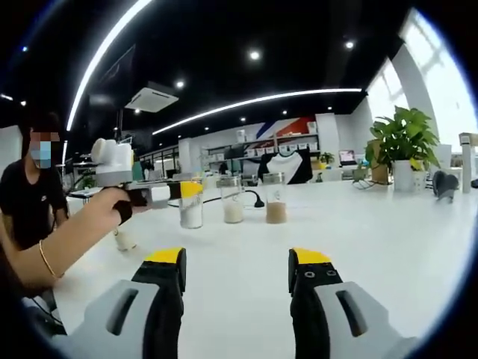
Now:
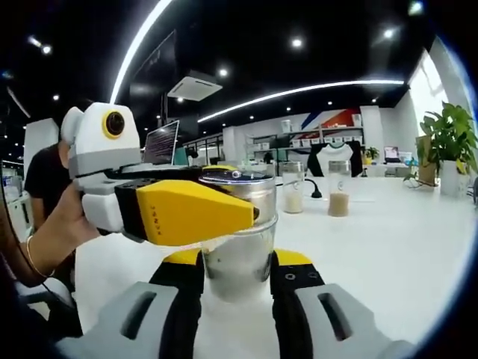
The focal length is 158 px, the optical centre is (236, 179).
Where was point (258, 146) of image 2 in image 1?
[213, 157]
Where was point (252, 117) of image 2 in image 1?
[207, 128]
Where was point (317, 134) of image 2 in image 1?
[272, 143]
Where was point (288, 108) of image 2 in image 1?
[243, 119]
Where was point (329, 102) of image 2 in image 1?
[284, 112]
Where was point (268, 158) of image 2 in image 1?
[223, 169]
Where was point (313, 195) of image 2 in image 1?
[256, 205]
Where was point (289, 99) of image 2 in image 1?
[244, 110]
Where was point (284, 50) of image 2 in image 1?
[242, 63]
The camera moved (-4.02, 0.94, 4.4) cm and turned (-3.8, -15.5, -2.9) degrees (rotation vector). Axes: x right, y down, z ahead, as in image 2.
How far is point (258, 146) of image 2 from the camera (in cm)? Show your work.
Match in image 1: (213, 157)
Lens distortion: small
Without the rotation = (213, 157) rotated by (3.8, 15.5, 2.9) degrees = (257, 146)
Parallax in x = 257 - 258 = -1 px, too small to triangulate
Depth ~ 545.9 cm
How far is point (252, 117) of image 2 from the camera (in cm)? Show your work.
Match in image 1: (207, 128)
Lens distortion: small
Without the rotation = (207, 128) rotated by (3.8, 15.5, 2.9) degrees = (253, 116)
Parallax in x = 253 - 252 = 1 px, too small to triangulate
Depth ~ 555.2 cm
